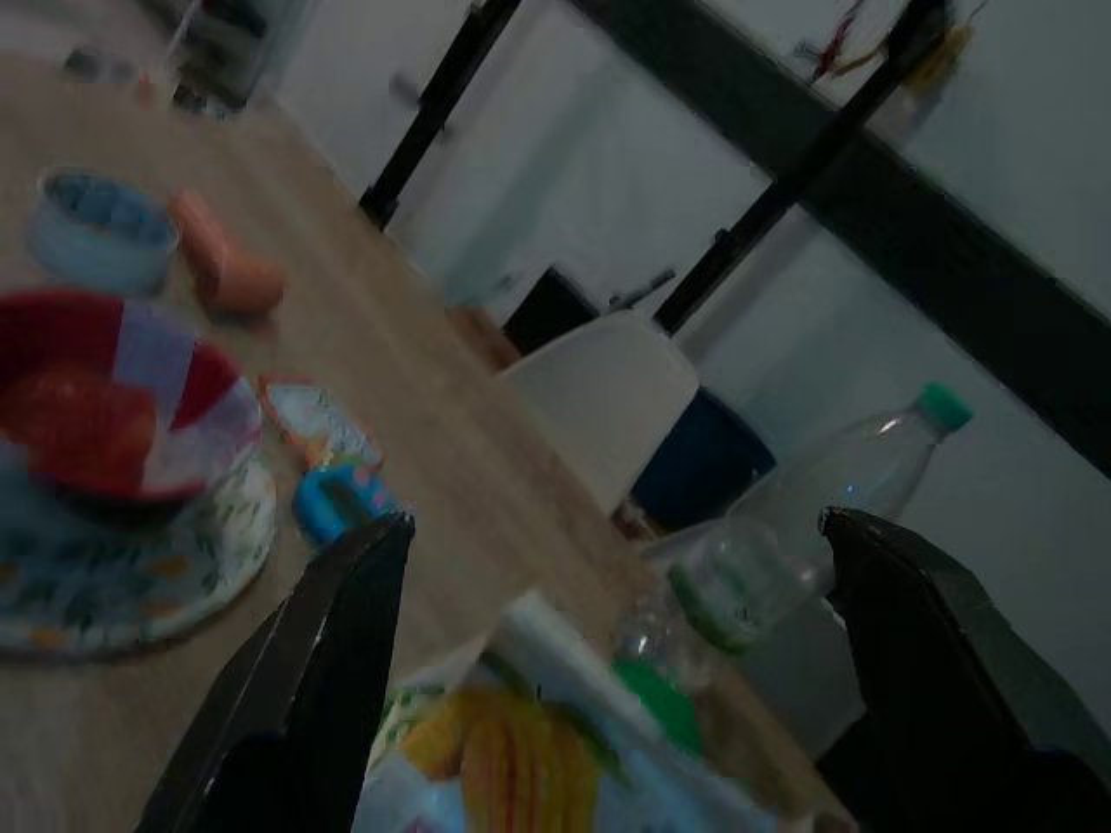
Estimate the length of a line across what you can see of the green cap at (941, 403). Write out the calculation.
Real size ≈ 3.1 cm
Endpoints: (924, 388), (964, 424)
Size in pixels = √((964 - 924)² + (424 - 388)²) = 54 px
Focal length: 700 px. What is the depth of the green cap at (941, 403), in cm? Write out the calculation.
Depth = focal length · real size / size in pixels = 700 · 3.1 / 54 = 40.2 cm
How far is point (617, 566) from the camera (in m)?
0.619
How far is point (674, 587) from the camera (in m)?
0.496
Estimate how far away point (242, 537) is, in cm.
37.8
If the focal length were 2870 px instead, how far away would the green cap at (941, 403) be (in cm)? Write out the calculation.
Depth = focal length · real size / size in pixels = 2870 · 3.1 / 54 = 164.8 cm
